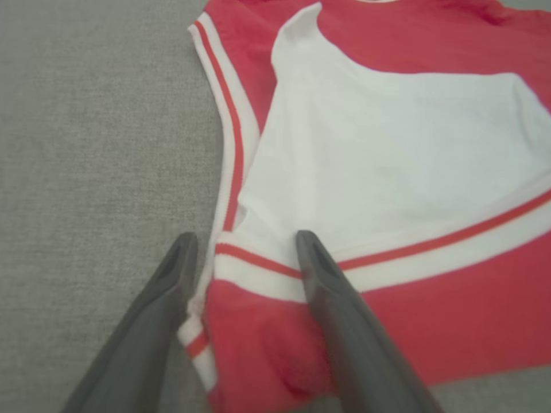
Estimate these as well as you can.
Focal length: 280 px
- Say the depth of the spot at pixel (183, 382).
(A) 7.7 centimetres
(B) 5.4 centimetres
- A
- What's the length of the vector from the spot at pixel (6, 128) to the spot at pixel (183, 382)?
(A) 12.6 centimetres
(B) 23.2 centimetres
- A
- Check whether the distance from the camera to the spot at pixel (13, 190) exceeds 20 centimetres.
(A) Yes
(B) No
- B
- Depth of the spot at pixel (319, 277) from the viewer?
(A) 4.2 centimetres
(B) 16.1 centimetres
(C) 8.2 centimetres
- C
